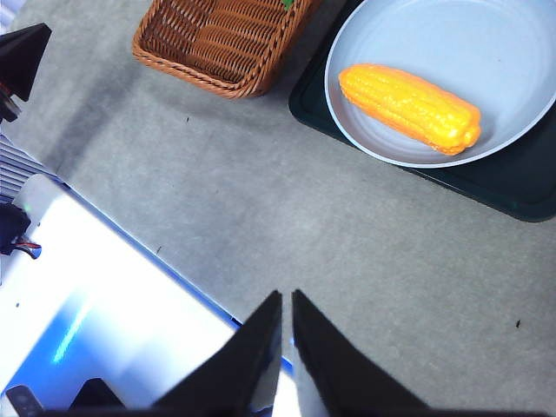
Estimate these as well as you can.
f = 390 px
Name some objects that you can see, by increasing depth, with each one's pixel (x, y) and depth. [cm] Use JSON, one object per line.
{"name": "black tray", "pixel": [519, 180], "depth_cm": 30.9}
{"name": "yellow toy corn", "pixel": [402, 101], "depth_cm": 32.2}
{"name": "gray round plate", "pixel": [499, 56], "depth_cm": 33.7}
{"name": "brown wicker basket", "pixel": [228, 49], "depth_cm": 46.1}

